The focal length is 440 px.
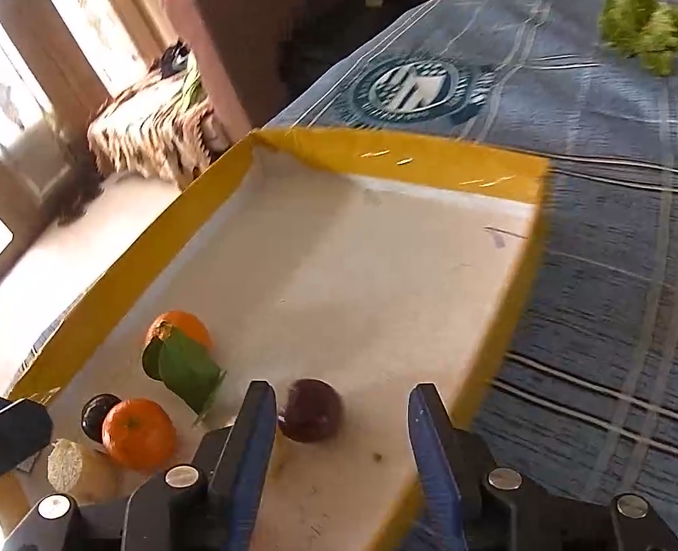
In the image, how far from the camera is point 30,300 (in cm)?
196.5

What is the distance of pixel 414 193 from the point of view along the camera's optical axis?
274mm

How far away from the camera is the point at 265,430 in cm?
9.9

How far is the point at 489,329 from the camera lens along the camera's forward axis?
154mm

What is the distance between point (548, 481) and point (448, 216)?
0.526 feet

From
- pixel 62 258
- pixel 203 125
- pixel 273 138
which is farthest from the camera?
pixel 62 258

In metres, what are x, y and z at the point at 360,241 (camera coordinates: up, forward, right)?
(0.020, 0.263, 0.013)

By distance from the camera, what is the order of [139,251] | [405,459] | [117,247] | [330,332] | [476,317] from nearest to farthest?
[405,459] < [476,317] < [330,332] < [139,251] < [117,247]

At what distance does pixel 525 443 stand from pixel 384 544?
0.08 meters

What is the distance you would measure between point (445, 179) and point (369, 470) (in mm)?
172

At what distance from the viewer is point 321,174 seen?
31.2 centimetres

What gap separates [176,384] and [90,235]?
2.33 meters

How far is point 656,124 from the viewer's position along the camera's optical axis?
0.24 metres

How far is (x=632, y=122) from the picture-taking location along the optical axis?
253 mm

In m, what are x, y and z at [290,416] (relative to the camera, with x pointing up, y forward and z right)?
(-0.060, 0.178, -0.021)

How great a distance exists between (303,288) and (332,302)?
0.02m

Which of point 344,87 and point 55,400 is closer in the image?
point 55,400

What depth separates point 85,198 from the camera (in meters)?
2.50

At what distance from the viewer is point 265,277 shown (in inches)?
10.49

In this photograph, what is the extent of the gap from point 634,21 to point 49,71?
123.62 inches

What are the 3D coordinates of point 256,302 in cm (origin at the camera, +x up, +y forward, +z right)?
(-1.6, 25.5, -4.9)

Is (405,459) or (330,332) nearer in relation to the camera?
(405,459)
